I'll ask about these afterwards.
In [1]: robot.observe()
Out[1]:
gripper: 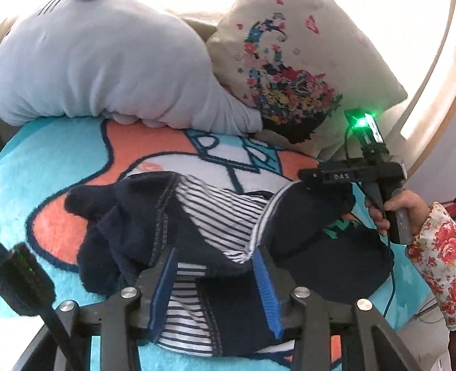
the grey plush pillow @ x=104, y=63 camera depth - 18.7 cm
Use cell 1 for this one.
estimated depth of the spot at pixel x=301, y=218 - 24.0 cm
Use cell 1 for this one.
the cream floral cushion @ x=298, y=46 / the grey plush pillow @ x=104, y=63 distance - 24.3 cm
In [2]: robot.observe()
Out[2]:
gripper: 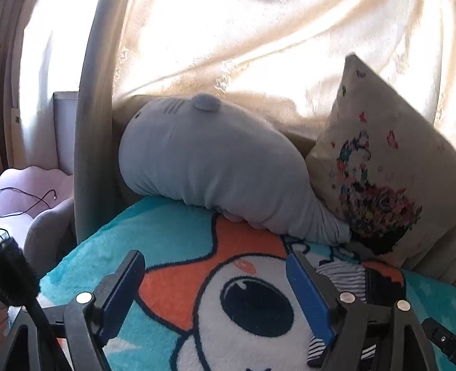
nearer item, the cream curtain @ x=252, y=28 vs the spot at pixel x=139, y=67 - the cream curtain @ x=252, y=28
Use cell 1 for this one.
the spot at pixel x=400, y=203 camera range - 21.9 cm
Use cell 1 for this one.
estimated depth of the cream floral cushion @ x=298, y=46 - 23.5 cm
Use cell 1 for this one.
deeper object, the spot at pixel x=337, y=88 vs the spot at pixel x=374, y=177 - the spot at pixel x=337, y=88
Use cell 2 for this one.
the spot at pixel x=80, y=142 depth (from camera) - 37.5 cm
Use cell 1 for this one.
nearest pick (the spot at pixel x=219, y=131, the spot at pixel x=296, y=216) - the spot at pixel x=296, y=216
